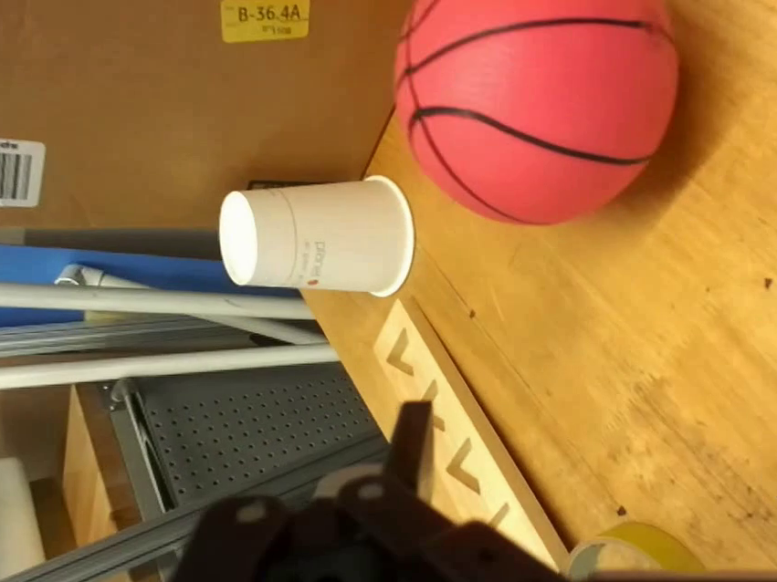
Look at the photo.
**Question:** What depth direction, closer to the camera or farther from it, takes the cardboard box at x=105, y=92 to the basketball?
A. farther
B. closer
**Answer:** B

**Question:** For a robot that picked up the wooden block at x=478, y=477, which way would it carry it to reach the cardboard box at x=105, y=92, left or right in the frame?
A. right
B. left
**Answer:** B

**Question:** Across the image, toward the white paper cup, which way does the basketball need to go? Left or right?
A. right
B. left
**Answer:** B

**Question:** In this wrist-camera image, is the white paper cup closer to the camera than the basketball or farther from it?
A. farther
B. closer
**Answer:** A

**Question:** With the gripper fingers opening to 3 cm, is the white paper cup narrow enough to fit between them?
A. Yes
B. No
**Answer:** B

